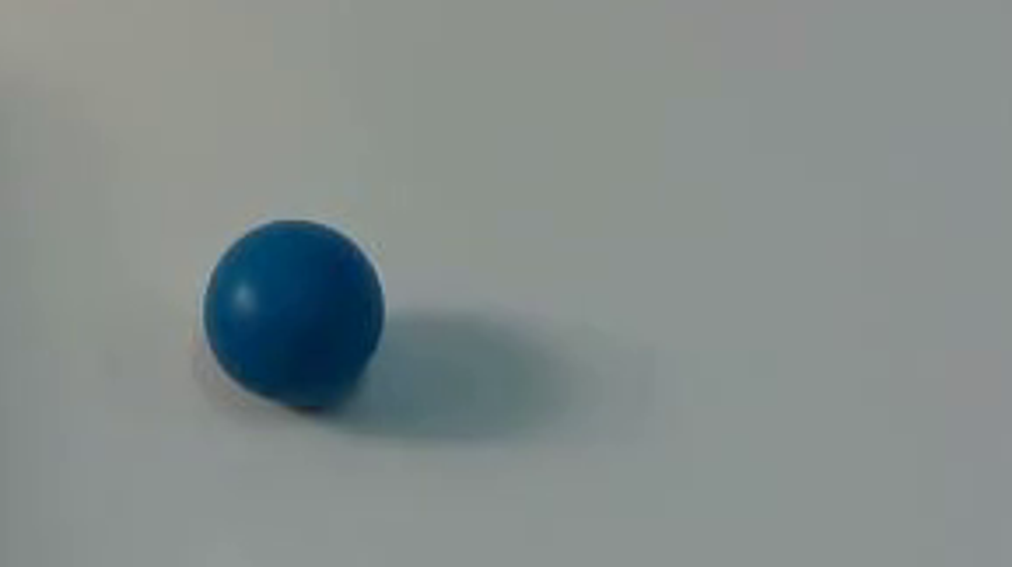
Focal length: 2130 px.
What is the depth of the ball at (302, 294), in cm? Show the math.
Physical span ≈ 4.1 cm
Endpoints: (253, 395), (334, 232)
Span in pixels = √((334 - 253)² + (395 - 232)²) = 182 px
Depth = focal length × physical span / span in pixels = 2130 × 4.1 / 182 = 48.0 cm
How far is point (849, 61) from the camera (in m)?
0.577
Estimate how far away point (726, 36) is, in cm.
58.3
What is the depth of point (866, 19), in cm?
58.9
